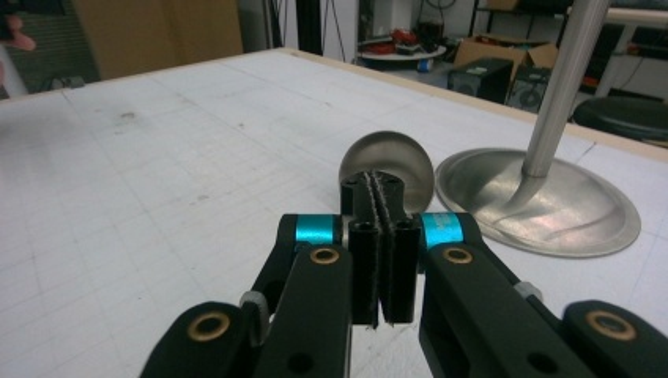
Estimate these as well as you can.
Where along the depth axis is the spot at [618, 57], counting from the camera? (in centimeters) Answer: Its depth is about 153.8 cm.
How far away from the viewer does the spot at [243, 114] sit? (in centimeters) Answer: About 43.1 cm.
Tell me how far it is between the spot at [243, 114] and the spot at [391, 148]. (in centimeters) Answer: Around 26.2 cm.
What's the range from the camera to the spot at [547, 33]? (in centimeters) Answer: I'd say 259.7 cm.
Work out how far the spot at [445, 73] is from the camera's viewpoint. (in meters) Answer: It's 2.759 m away.
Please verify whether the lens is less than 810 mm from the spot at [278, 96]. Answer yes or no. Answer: yes
